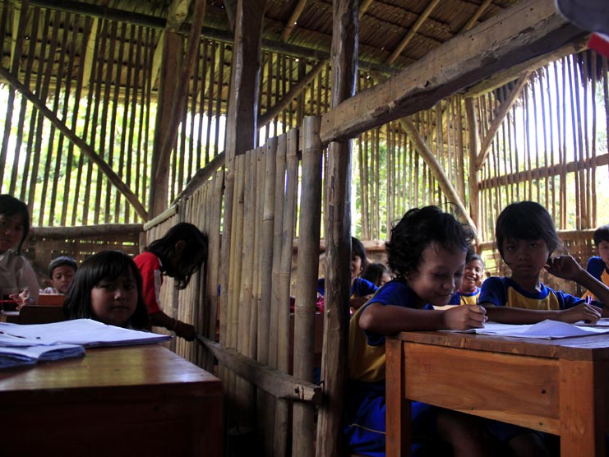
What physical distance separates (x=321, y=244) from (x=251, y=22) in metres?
4.01

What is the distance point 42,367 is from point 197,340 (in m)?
2.83

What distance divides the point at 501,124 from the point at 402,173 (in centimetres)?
169

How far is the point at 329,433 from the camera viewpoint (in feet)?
6.57

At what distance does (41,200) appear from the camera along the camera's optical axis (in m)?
6.20

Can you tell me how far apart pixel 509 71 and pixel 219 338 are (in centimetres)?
584

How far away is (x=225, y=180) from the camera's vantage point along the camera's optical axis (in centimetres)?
333

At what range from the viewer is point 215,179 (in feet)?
11.5

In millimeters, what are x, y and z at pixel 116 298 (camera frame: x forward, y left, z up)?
(2236, 795, -297)

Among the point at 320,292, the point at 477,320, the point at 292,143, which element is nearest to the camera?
the point at 477,320

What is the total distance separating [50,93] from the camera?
6.74 m

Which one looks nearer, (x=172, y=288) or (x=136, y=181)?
(x=172, y=288)

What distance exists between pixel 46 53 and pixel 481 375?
21.9 ft

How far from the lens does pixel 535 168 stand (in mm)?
7413

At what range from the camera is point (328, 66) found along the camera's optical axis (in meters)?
7.51

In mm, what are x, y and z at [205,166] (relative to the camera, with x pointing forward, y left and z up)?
(6231, 1172, 731)

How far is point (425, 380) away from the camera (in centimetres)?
156

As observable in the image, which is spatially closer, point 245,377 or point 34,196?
point 245,377

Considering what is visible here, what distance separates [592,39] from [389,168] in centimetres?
726

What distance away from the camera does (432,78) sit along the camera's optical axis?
5.56ft

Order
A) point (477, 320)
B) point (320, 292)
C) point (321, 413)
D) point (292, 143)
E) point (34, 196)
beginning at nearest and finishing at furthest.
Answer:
1. point (477, 320)
2. point (321, 413)
3. point (292, 143)
4. point (320, 292)
5. point (34, 196)

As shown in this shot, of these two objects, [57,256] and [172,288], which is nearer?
[172,288]

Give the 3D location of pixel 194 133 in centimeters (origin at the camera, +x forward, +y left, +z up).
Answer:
(662, 138, 119)
